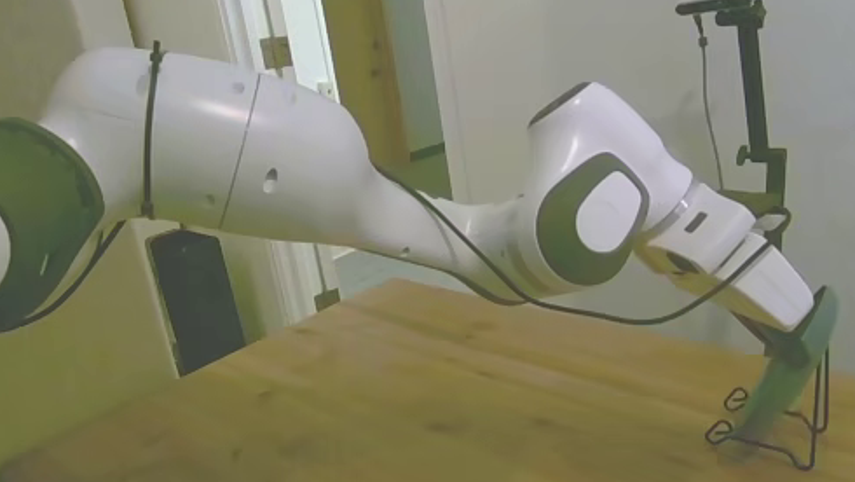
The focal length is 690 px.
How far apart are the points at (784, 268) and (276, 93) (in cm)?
39.7
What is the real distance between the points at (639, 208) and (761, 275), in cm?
10.9
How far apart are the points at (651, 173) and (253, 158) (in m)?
0.317
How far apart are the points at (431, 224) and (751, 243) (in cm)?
26.1
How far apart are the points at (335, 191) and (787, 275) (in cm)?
35.1
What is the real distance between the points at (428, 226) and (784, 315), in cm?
29.5
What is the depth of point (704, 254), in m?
0.539
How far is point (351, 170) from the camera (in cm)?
45.2
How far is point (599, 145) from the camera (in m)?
0.554
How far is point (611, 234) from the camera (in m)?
0.521
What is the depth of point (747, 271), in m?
0.537
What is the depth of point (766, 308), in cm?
53.5
